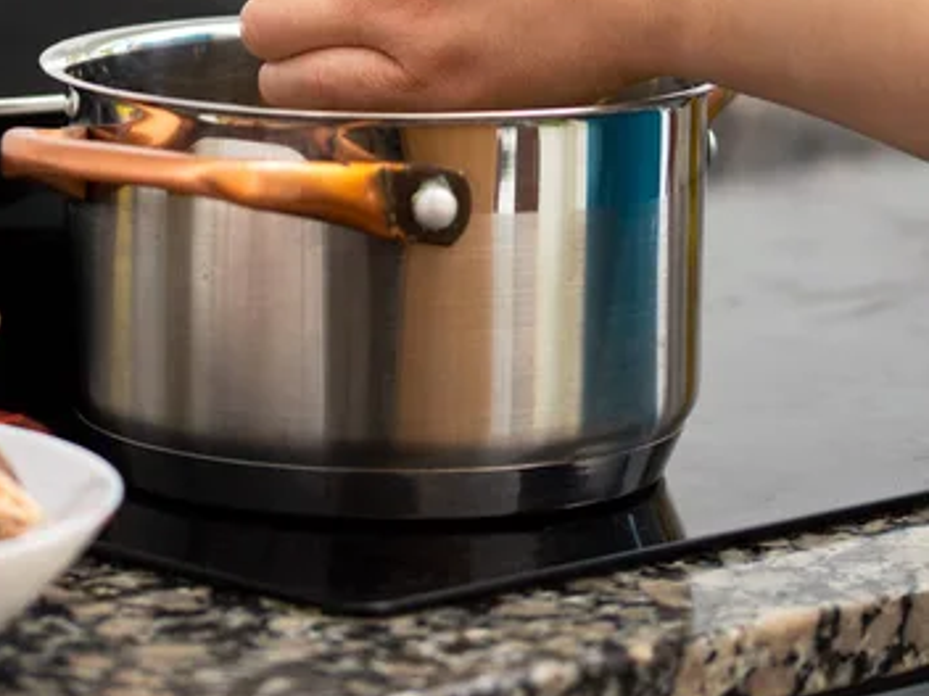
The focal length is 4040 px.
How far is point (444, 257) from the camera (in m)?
1.141
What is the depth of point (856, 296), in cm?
147.2
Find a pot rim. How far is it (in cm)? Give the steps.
Location: (230, 27)
Edge pixels: (40, 59), (711, 90)
Span in pixels = sqrt((711 - 40)^2 + (90 - 59)^2) = 672 px
Physical span ≈ 21.1 cm
Depth = focal length * physical span / span in pixels = 4040 * 21.1 / 672 = 126.9 cm
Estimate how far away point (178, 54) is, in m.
1.300
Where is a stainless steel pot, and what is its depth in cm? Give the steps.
Location: (373, 283)
Edge pixels: (3, 167), (695, 341)
Span in pixels = sqrt((695 - 3)^2 + (341 - 167)^2) = 714 px
Physical span ≈ 20.4 cm
Depth = focal length * physical span / span in pixels = 4040 * 20.4 / 714 = 115.4 cm
